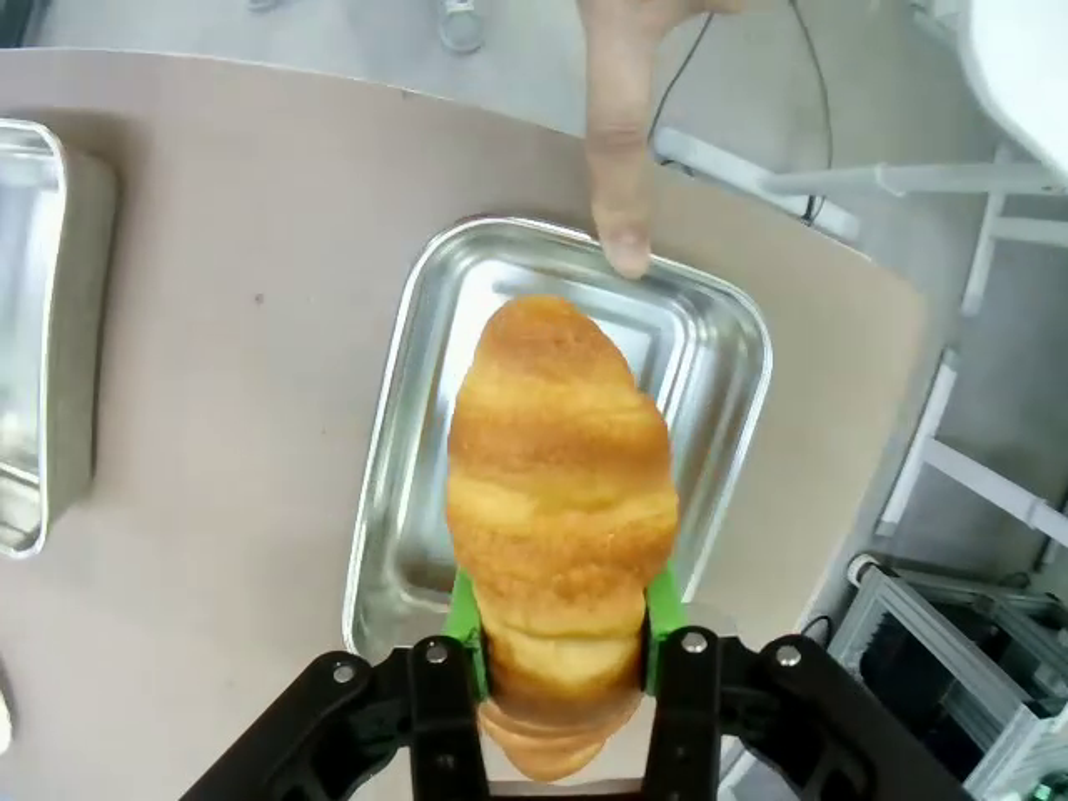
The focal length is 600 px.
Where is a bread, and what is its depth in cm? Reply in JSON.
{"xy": [561, 508], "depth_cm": 10.5}
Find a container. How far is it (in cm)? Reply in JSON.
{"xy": [691, 334], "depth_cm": 24.4}
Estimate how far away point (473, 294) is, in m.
0.234
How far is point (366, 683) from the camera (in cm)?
9.2
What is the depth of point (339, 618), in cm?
27.2
